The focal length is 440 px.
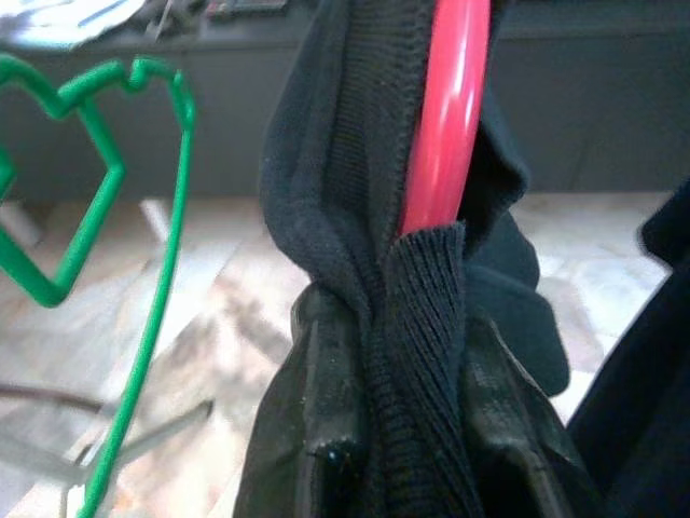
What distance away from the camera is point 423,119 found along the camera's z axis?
0.066m

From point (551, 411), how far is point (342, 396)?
0.030 m

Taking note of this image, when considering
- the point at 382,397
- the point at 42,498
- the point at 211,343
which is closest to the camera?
the point at 382,397

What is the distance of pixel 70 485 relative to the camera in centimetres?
46.4

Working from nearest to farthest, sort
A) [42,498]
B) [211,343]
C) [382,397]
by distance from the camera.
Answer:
[382,397], [42,498], [211,343]

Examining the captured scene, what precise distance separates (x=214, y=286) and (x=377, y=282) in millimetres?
1078

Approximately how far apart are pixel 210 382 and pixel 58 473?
463 millimetres

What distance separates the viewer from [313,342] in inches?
2.69

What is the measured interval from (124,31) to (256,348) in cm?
65.9

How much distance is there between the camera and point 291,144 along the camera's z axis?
109 millimetres

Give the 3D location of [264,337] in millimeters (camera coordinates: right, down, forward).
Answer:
(-186, 171, 990)

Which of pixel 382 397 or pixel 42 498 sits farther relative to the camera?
pixel 42 498

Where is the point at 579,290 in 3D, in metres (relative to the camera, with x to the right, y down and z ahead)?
(0.555, 0.070, 1.039)

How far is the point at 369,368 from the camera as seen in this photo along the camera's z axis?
6.6 cm

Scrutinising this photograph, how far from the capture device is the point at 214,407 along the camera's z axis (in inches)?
34.61

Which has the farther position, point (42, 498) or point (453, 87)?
point (42, 498)

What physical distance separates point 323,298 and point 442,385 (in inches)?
1.10

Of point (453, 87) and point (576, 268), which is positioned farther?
point (576, 268)

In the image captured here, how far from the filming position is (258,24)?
780 mm

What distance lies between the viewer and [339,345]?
6.7 cm

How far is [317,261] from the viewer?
88 mm

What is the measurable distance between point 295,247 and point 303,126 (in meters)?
0.034

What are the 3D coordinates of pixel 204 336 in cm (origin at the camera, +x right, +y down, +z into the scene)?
(-32.7, 17.1, 100.0)
